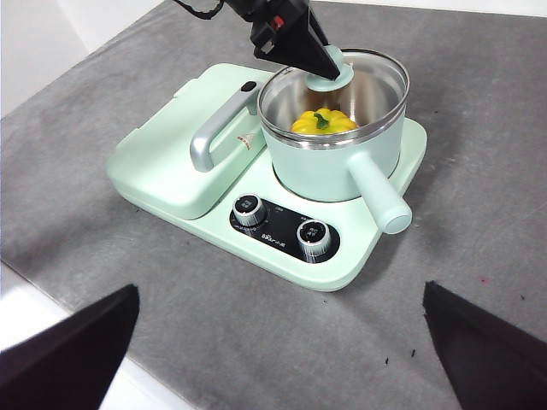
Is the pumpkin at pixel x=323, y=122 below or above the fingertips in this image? The pumpkin at pixel x=323, y=122 appears above the fingertips in the image.
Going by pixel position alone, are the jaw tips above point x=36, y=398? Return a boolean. True.
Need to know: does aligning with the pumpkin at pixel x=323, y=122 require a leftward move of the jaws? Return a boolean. false
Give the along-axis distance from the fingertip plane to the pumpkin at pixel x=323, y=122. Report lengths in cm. 29.2 cm in the pointing direction.
